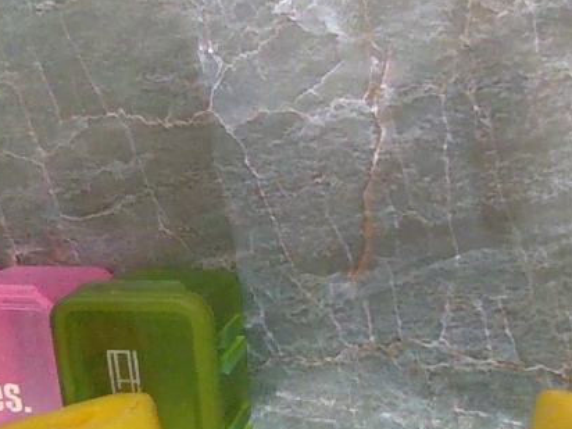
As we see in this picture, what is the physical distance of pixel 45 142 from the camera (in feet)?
0.394

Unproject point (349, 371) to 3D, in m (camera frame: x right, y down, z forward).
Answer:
(0.013, 0.032, 0.110)

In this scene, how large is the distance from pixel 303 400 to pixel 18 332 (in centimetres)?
5.6

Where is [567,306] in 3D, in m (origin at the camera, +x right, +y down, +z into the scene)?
(0.052, 0.017, 0.095)

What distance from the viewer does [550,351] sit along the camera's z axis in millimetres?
98

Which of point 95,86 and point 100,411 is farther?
point 95,86

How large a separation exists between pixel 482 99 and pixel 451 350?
48mm

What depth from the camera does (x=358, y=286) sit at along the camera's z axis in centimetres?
10.6

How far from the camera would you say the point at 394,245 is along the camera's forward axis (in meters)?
0.103

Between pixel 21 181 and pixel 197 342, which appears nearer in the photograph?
pixel 197 342

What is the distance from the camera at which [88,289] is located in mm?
97

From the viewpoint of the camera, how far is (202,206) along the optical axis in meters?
0.112

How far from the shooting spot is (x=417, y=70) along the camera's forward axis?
0.096 metres

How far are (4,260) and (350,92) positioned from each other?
0.087m

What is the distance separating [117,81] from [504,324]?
90 mm

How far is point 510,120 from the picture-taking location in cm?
9.3

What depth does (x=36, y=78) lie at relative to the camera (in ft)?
0.387

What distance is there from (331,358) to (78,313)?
0.048 metres

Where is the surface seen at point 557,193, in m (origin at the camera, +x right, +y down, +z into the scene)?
(0.049, -0.004, 0.093)
